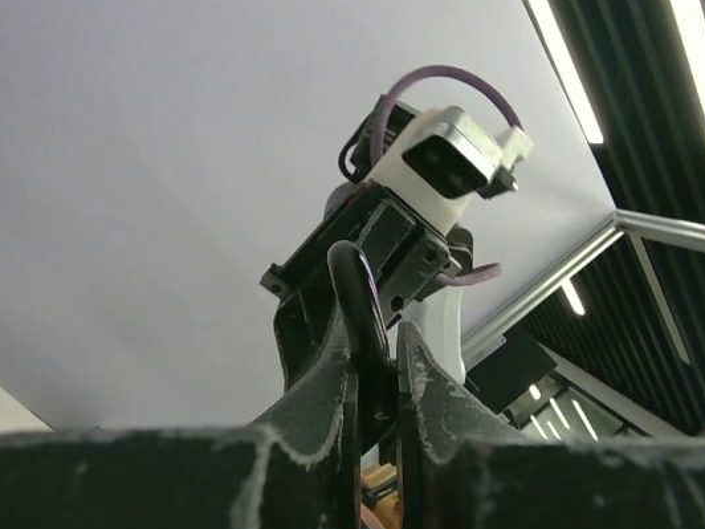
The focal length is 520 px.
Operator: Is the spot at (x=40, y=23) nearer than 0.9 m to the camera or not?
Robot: Yep.
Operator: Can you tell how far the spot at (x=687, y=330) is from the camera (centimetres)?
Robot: 312.0 cm.
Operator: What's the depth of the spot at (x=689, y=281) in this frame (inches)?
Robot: 112.5 in.
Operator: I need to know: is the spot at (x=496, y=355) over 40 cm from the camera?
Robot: Yep.
